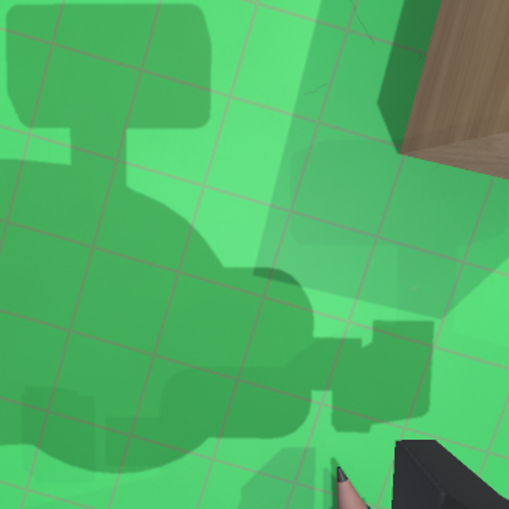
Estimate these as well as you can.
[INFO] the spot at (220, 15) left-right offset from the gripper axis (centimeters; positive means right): 1.1
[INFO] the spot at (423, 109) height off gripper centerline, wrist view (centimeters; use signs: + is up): 8.8
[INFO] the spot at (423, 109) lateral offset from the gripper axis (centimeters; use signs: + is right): 6.4
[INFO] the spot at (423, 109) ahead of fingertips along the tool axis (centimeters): 3.0
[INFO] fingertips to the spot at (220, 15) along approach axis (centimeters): 4.3
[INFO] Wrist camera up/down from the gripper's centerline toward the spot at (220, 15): up
